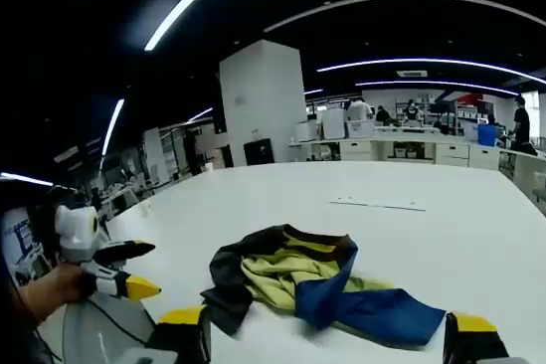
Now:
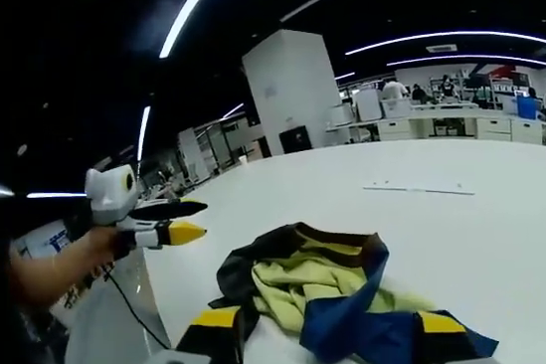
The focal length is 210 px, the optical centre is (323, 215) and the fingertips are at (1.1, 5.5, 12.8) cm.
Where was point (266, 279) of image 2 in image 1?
[256, 270]
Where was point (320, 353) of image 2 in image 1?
[313, 320]
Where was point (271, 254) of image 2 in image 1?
[258, 250]
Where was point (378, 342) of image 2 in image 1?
[354, 312]
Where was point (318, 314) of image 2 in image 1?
[307, 292]
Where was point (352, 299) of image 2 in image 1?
[333, 280]
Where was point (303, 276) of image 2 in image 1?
[290, 266]
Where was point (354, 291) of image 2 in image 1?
[331, 276]
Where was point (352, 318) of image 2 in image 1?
[333, 294]
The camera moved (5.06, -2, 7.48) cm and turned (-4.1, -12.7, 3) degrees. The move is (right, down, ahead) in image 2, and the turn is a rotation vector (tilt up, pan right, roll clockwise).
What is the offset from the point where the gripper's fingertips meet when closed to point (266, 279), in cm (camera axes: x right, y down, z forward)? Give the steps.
Match in image 1: (256, 270)
Lens distortion: small
Without the rotation = (256, 270) rotated by (4.1, 12.7, -3) degrees = (308, 254)
Disparity in x = 308 - 266 = 42 px
Pixels from centre = 308 - 323 = -15 px
Depth = (focal length · move right - pixels from centre · move ahead) / disparity = (210 · 5.06 - (-15) · 7.48) / 42 = (1062.6 - (-112.2)) / 42 = 1174.8 / 42 = 28.0 cm
Right of the camera ≈ -8.1 cm
Down from the camera ≈ 9.2 cm
Offset = (right, down, depth) - fingertips = (-8.1, 9.2, 28.0) - (1.1, 5.5, 12.8) = (-9.2, 3.7, 15.2) cm
Between the fingers? no
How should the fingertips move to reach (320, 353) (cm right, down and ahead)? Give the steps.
Match in image 1: (313, 320)
Lens distortion: too large to triangulate
Estimated depth ≈ 17.3 cm
Right of the camera ≈ -0.3 cm
Down from the camera ≈ 13.5 cm
Offset = (right, down, depth) - fingertips = (-0.3, 13.5, 17.3) - (1.1, 5.5, 12.8) = (-1.4, 8.0, 4.5) cm
Between the fingers? no
